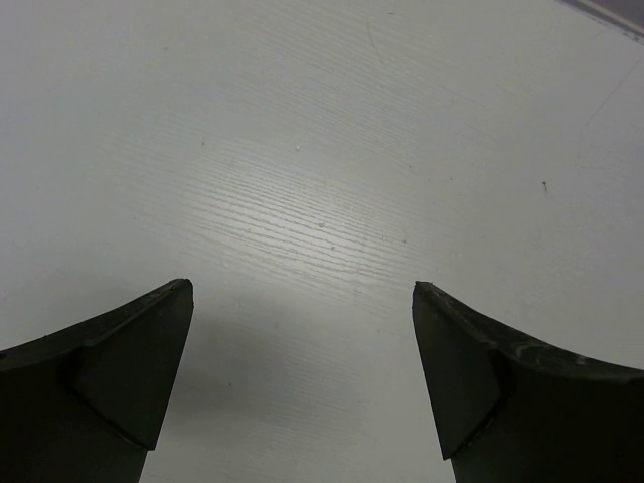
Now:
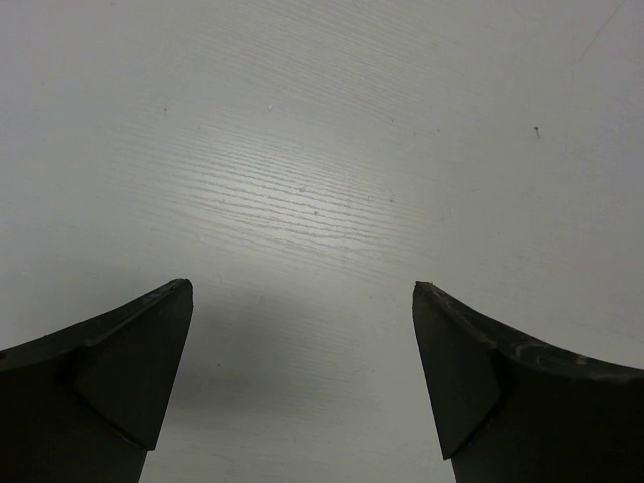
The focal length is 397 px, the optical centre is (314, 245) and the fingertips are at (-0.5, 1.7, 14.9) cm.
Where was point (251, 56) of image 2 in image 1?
[283, 101]
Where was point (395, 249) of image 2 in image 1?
[405, 287]
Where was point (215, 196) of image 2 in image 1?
[241, 225]
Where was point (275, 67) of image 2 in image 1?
[305, 113]
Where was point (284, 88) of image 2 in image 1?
[312, 131]
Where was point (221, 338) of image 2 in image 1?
[233, 358]
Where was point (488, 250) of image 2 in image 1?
[493, 294]
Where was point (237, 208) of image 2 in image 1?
[261, 238]
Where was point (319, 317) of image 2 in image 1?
[328, 346]
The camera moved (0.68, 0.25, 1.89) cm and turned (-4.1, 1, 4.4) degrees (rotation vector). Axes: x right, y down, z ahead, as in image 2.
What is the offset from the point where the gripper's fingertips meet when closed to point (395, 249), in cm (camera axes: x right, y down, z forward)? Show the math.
In image 1: (405, 287)
Lens distortion: small
With the camera's turn undone = (405, 287) rotated by (4.1, -1, -4.4) degrees = (399, 252)
Shift in x = 399 - 395 = 4 px, too small to triangulate
Estimated depth ~ 29.4 cm
Right of the camera = (x - centre x) * depth / focal length = (395 - 314) * 29.4 / 397 = 6.0 cm
Down from the camera = (y - centre y) * depth / focal length = (249 - 245) * 29.4 / 397 = 0.3 cm
Offset = (right, down, depth) - fingertips = (6.0, 0.3, 29.4) - (-0.5, 1.7, 14.9) = (6.5, -1.4, 14.5) cm
Between the fingers? no
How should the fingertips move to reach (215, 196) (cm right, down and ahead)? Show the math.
In image 1: (241, 225)
Lens distortion: small
With the camera's turn undone = (241, 225) rotated by (4.1, -1, -4.4) degrees = (231, 202)
Shift in x = 231 - 215 = 16 px
Pixels from centre = 231 - 314 = -83 px
Depth = (focal length * move right - pixels from centre * move ahead) / shift = (397 * 0.68 - (-83) * 1.89) / 16 = (269.96 - (-156.87)) / 16 = 426.83 / 16 = 26.7 cm
Right of the camera = (x - centre x) * depth / focal length = (215 - 314) * 26.7 / 397 = -6.7 cm
Down from the camera = (y - centre y) * depth / focal length = (196 - 245) * 26.7 / 397 = -3.3 cm
Offset = (right, down, depth) - fingertips = (-6.7, -3.3, 26.7) - (-0.5, 1.7, 14.9) = (-6.2, -5.0, 11.8) cm
Between the fingers? no
